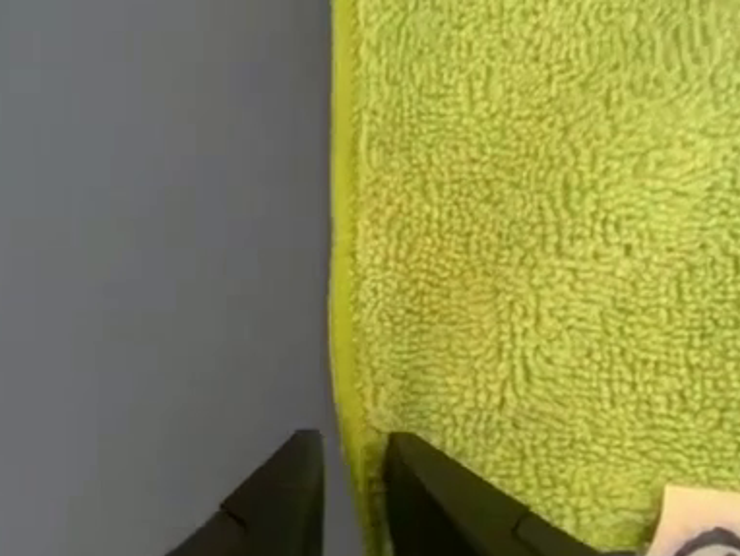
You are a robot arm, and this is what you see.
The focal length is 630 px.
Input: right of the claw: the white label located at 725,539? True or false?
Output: True.
